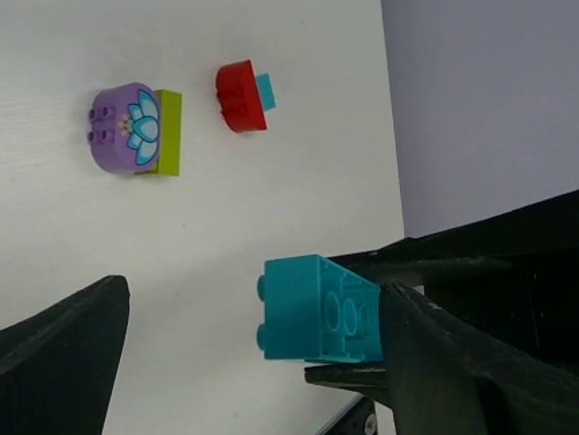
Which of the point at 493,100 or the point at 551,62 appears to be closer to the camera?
the point at 551,62

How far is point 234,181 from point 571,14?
439mm

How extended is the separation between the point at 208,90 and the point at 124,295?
13.39 inches

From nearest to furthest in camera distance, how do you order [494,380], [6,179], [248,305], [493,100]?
1. [494,380]
2. [6,179]
3. [248,305]
4. [493,100]

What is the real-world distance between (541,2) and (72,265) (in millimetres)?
592

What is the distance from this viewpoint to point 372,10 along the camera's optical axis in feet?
2.212

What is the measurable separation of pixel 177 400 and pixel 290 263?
1.067 feet

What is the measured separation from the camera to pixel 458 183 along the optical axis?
0.743 m

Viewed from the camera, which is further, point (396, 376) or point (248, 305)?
point (248, 305)

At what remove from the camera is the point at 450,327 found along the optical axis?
10.5cm

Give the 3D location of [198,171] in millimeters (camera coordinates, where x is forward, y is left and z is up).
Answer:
(454, 79, 39)

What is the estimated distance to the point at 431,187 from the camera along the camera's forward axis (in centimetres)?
76.9

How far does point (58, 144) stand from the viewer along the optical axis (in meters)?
0.353

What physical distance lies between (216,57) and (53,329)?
0.402 meters

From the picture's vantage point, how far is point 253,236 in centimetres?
51.1

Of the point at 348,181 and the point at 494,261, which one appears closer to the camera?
the point at 494,261

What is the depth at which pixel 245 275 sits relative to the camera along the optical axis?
50.4 centimetres

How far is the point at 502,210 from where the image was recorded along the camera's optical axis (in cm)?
71.7

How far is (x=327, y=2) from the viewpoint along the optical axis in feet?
1.964

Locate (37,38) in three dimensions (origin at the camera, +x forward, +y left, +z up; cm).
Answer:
(34.0, 16.6, 11.8)

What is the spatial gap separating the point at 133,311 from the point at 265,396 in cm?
19.2

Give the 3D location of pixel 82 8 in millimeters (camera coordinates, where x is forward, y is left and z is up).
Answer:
(365, 145, 147)

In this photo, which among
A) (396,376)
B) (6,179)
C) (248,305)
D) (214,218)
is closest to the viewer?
(396,376)
